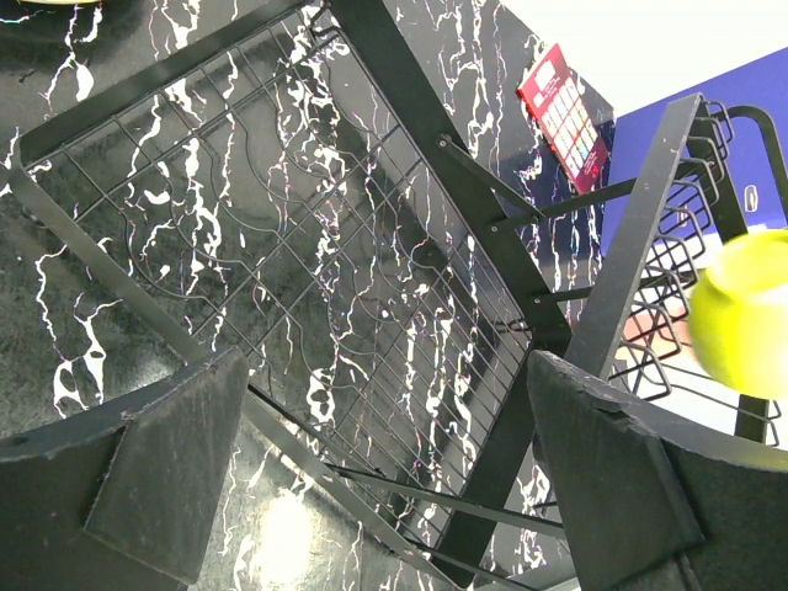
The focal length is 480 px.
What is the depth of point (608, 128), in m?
0.815
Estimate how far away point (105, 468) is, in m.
0.075
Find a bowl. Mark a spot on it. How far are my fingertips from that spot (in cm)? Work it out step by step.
Where the fingertips would meet: pixel (389, 362), depth ≈ 14.9 cm
Bowl: pixel (736, 320), depth ≈ 27.8 cm
Forward = object depth - fingertip depth = 27.8 - 14.9 = 12.9 cm
Right of the fingertips ≈ 20.1 cm
Down from the fingertips ≈ -0.7 cm
Straight-line distance = √(forward² + right² + down²) = √(12.9² + 20.1² + (-0.7)²) = 23.9 cm
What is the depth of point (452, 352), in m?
0.484
